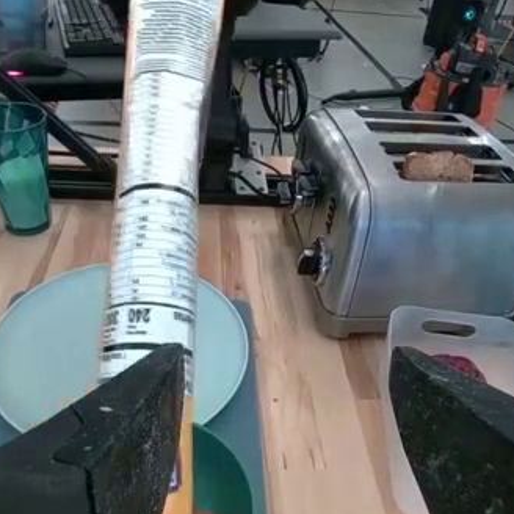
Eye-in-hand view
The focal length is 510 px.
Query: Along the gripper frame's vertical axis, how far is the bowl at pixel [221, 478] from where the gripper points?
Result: The TCP, moving up or down in the tool frame to center on the bowl at pixel [221, 478], needs to go 22.3 cm down.
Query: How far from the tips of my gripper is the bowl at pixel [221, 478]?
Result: The distance from the fingertips to the bowl at pixel [221, 478] is 31.4 cm.
